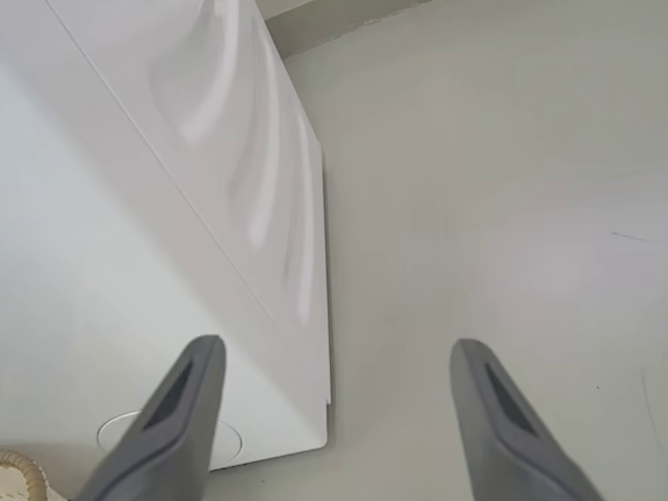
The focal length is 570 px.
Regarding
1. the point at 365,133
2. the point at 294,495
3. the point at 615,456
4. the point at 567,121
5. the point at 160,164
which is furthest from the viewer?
the point at 365,133

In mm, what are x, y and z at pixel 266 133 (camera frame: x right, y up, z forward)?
(-55, 96, 467)

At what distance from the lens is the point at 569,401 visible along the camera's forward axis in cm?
37.6

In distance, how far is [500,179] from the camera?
54.5 cm

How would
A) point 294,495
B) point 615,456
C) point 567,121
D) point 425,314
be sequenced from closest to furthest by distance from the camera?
point 615,456, point 294,495, point 425,314, point 567,121

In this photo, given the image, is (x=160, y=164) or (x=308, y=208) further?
(x=308, y=208)

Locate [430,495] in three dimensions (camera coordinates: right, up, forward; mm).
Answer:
(63, -160, 368)

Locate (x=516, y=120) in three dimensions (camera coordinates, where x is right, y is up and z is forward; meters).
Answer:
(0.190, 0.135, 0.597)

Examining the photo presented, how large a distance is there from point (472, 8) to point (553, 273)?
1.579 feet

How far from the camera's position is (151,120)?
27.6cm

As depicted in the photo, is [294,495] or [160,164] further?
[294,495]

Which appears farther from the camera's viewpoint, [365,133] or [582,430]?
[365,133]

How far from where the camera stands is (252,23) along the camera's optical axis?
0.532 metres

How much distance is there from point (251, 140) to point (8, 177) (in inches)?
8.36

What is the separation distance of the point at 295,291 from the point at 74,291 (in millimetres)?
178

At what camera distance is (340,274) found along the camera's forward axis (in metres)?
0.537

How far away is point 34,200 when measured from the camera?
0.766ft

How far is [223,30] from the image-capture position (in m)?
0.429

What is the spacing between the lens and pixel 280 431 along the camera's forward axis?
0.380m

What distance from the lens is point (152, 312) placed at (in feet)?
0.937

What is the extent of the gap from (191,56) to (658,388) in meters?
0.359

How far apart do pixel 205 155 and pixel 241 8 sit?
0.235 meters

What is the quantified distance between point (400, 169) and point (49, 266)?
0.418m
